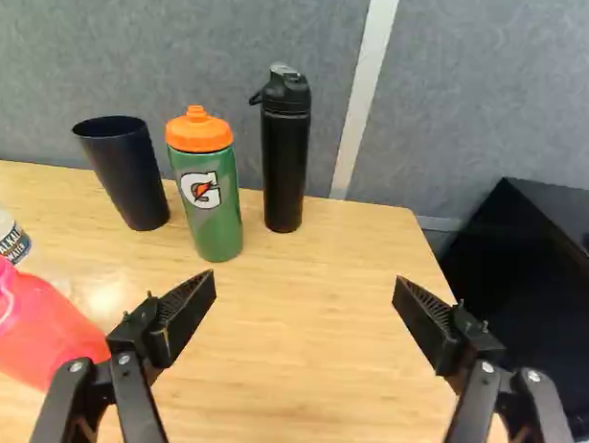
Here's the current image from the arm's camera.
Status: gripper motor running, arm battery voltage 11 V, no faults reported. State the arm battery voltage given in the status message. 11 V
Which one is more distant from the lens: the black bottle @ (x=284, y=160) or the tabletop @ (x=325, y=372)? the black bottle
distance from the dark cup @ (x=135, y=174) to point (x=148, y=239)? 11.4 cm
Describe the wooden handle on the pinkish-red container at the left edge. The handle on that container isn't wooden; it looks like the same pinkish-red plastic as the rest.
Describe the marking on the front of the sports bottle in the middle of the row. A white G with an orange lightning bolt
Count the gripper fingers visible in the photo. Two gripper fingers
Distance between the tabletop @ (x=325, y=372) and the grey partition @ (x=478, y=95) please 51.9 cm
